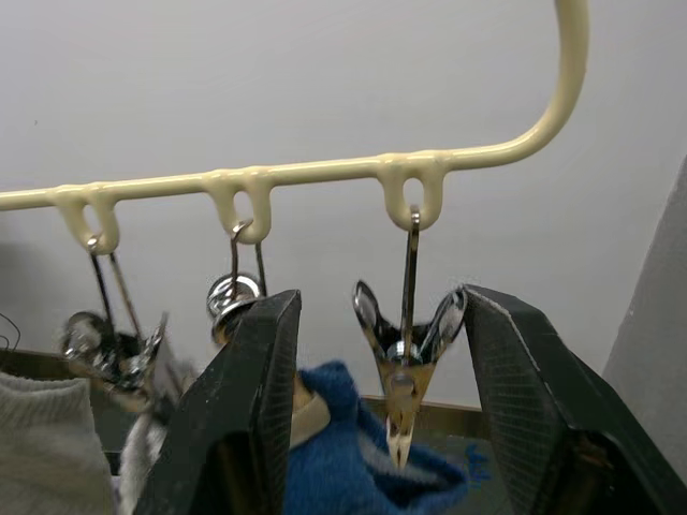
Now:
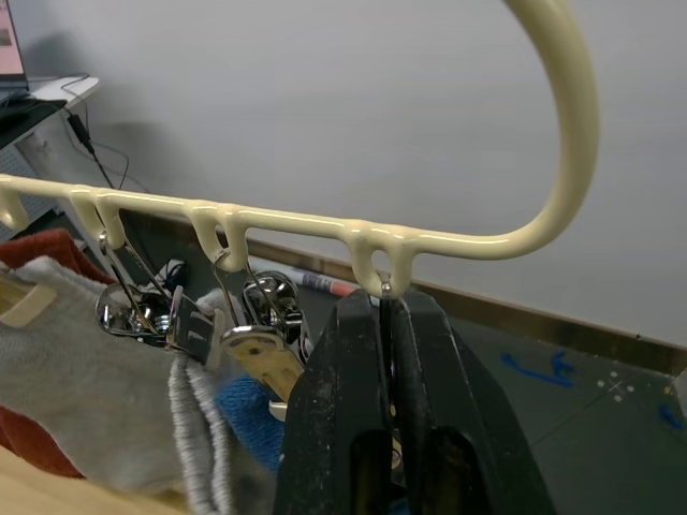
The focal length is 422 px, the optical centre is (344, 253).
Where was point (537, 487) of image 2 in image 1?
on the gripper
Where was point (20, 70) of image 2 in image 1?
out of view
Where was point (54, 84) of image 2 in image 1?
out of view
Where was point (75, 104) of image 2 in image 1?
out of view
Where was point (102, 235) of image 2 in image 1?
moved
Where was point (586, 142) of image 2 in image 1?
moved
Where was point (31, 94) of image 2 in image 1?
out of view
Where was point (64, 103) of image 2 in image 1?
out of view
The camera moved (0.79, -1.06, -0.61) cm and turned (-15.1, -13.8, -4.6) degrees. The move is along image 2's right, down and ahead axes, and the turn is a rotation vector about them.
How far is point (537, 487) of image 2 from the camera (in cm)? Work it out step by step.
Same point in image 1: it moves with the camera, so can't triangulate
Estimated depth ≈ 5.6 cm
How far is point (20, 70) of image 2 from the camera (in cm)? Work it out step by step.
Same point in image 1: out of view, so can't triangulate
Estimated depth ≈ 97.6 cm
